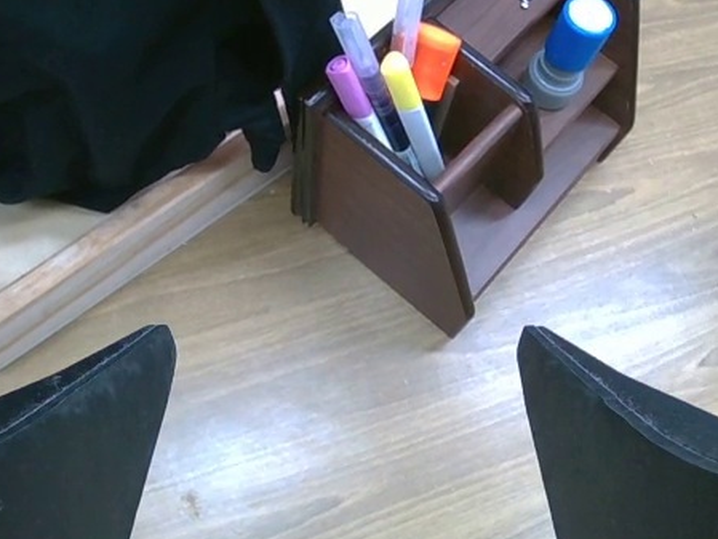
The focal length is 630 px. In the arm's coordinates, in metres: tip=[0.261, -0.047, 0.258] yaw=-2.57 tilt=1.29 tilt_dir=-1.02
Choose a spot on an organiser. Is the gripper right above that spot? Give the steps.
Organiser: pixel (438, 239)
Going straight down, the gripper lands at: (334, 457)
Error right in the image ~ 0.048 m
Error up in the image ~ 0.094 m
Image right, in the arm's axes = (cos(yaw), sin(yaw)) = (cos(-2.57), sin(-2.57)) = (-0.841, -0.541)
Image up, in the arm's axes = (-sin(yaw), cos(yaw)) = (0.541, -0.841)
Move = error right * image right + error up * image up = 0.048 * (-0.841, -0.541) + 0.094 * (0.541, -0.841) = (0.010, -0.105) m
New position = tip + move = (0.261, -0.047) + (0.010, -0.105) = (0.271, -0.152) m
Distance to move = sqrt(0.010**2 + (-0.105)**2) = 0.105 m
Lined up (within 0.02 m)? 0.105 >= 0.02, so no
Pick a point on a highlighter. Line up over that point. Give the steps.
Highlighter: pixel (395, 69)
Going straight down, the gripper lands at: (334, 457)
Error right in the image ~ 0.023 m
Error up in the image ~ 0.152 m
Image right, in the arm's axes = (cos(yaw), sin(yaw)) = (cos(-2.57), sin(-2.57)) = (-0.841, -0.541)
Image up, in the arm's axes = (-sin(yaw), cos(yaw)) = (0.541, -0.841)
Move = error right * image right + error up * image up = 0.023 * (-0.841, -0.541) + 0.152 * (0.541, -0.841) = (0.063, -0.140) m
New position = tip + move = (0.261, -0.047) + (0.063, -0.140) = (0.324, -0.187) m
Distance to move = sqrt(0.063**2 + (-0.140)**2) = 0.154 m
Lined up before moving (within 0.02 m)? 0.154 >= 0.02, so no
